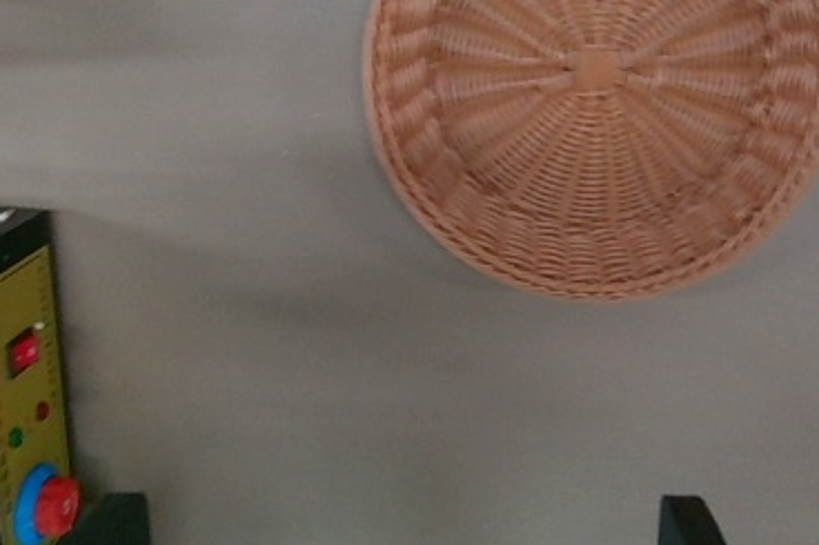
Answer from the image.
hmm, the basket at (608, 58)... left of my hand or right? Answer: right
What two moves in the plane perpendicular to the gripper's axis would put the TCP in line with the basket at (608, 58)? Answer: right: 10cm; up: 10cm
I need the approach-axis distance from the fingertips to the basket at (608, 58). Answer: roughly 42cm
